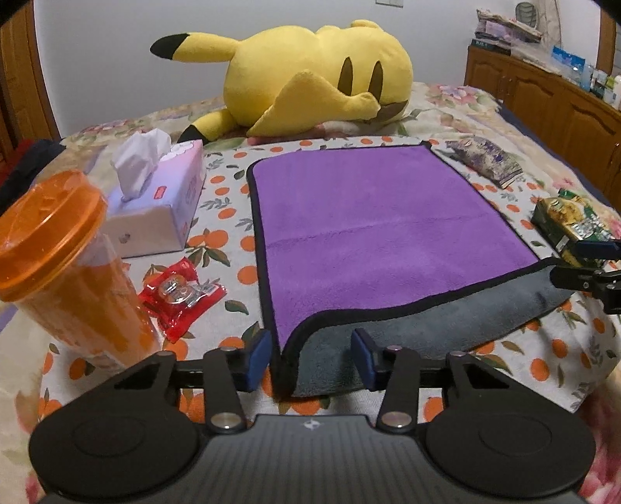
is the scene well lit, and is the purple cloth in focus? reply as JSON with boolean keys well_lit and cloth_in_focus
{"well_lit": true, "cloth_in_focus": true}
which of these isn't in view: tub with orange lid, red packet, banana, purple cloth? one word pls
Banana
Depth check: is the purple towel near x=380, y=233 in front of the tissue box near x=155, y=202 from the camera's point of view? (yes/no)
No
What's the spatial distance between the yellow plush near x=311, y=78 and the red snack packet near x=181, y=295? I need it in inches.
14.6 in
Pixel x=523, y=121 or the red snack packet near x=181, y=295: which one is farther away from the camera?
Pixel x=523, y=121
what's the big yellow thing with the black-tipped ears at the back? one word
Plush
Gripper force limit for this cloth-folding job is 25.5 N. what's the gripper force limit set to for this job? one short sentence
The gripper force limit is 25.5 N.
